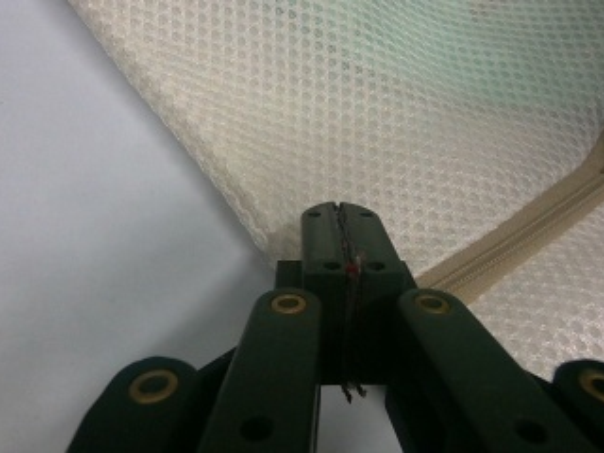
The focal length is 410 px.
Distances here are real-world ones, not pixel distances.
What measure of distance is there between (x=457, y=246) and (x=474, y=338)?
0.053 meters

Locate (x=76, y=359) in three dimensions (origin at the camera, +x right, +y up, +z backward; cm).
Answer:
(-5.6, -3.3, -10.1)

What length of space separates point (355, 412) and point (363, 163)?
71mm

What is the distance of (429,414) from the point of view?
0.061 metres

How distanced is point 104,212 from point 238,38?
0.073 m

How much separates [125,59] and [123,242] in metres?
0.062

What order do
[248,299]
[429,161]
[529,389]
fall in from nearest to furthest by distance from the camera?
[529,389], [248,299], [429,161]

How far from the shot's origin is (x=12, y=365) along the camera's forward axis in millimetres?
99

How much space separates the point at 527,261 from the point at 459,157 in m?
0.041

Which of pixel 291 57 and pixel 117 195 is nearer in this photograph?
pixel 117 195

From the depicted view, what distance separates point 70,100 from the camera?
5.09 inches

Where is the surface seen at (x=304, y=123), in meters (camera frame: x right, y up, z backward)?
(0.001, 0.034, -0.135)

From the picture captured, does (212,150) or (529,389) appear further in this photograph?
(212,150)

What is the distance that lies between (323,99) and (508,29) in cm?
8.4

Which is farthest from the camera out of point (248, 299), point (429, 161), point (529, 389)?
point (429, 161)

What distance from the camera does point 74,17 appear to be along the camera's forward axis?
5.62 inches

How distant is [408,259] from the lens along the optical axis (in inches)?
4.20

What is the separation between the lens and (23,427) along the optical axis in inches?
3.71

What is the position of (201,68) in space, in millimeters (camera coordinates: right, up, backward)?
(-34, 53, -136)

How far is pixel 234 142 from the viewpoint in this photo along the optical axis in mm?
128

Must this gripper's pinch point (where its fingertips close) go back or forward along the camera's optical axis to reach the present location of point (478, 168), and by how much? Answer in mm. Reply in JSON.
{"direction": "forward", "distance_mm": 23}

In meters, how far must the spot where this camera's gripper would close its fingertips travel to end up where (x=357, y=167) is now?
0.025

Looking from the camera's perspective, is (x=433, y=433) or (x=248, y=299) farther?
(x=248, y=299)

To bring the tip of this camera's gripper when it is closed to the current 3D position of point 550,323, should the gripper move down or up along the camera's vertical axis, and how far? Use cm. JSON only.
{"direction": "down", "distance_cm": 2.2}

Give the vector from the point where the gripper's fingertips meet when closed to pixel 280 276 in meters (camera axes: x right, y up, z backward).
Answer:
(-0.013, -0.008, 0.027)

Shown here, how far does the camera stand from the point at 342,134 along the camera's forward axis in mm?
134

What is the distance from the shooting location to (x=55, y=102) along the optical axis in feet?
0.422
